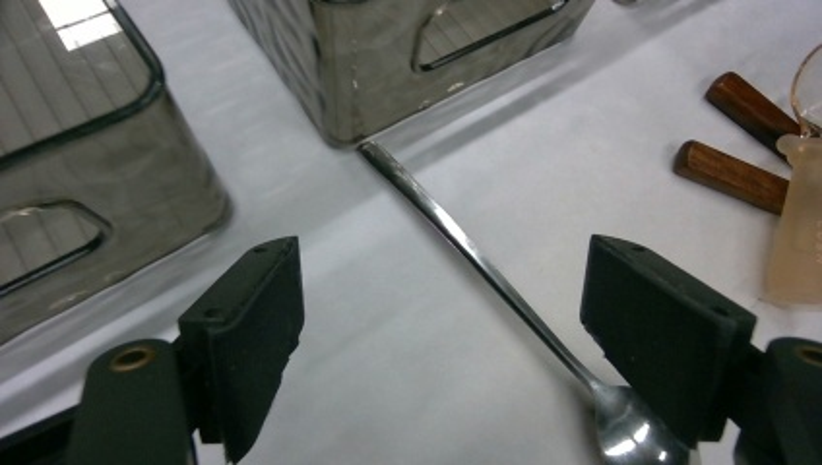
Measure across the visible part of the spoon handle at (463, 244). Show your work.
True span ≈ 13.4 cm
Edge pixels: (365, 143), (598, 384)
Apparent span = √((598 − 365)² + (384 − 143)²) = 335 px
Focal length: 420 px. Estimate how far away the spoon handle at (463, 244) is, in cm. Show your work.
Distance = focal length × true span / apparent span = 420 × 13.4 / 335 = 16.8 cm
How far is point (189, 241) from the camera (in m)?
0.15
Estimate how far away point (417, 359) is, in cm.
15.6
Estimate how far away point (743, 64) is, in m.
0.23
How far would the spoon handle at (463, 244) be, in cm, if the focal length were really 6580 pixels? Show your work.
Distance = focal length × true span / apparent span = 6580 × 13.4 / 335 = 263.2 cm
